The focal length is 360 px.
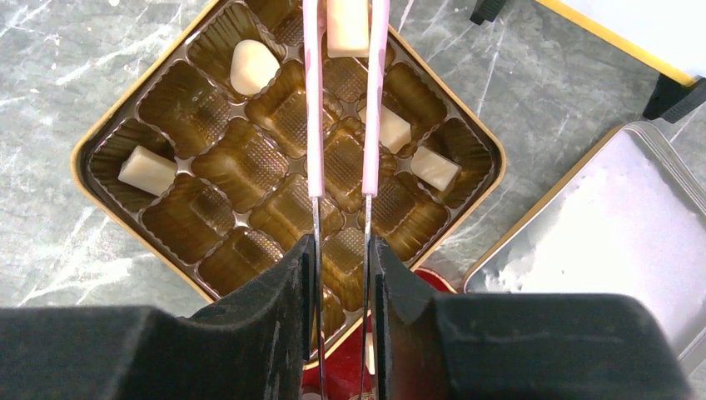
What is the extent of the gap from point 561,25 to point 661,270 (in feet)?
0.676

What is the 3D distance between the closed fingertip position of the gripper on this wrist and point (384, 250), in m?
0.029

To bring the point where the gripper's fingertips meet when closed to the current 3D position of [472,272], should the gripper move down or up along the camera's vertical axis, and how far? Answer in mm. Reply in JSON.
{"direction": "down", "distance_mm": 35}

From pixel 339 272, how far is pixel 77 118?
0.206 meters

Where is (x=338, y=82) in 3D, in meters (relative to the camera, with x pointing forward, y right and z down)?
(0.241, -0.014, -0.077)

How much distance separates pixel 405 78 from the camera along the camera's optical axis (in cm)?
21.1

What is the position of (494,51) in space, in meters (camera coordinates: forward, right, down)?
(0.255, 0.096, -0.104)

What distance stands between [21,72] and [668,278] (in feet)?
1.622

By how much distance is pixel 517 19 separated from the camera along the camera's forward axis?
25.4 centimetres

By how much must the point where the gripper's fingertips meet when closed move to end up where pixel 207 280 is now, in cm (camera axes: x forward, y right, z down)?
(5.9, -8.2, 2.9)

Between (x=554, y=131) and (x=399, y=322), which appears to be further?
(x=554, y=131)

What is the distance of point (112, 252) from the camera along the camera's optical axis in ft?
0.834

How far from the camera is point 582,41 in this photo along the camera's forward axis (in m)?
0.258

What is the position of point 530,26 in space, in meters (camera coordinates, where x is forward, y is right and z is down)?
(0.255, 0.122, -0.122)

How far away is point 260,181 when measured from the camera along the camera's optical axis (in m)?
0.245

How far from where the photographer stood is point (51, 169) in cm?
24.5

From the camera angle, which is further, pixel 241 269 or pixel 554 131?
pixel 554 131

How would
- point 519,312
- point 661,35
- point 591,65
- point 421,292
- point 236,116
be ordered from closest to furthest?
1. point 519,312
2. point 421,292
3. point 236,116
4. point 661,35
5. point 591,65

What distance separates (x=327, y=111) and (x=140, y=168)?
12.0 cm

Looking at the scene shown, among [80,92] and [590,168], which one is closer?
[80,92]

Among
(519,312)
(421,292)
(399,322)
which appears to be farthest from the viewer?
(421,292)

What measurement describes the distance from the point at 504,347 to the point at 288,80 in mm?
210

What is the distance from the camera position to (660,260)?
11.12 inches

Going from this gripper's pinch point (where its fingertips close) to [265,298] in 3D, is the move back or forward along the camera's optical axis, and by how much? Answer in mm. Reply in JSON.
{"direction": "back", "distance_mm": 64}

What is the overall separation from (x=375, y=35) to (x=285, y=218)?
142 mm

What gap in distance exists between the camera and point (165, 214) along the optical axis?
0.217 m

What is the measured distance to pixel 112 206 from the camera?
200 mm
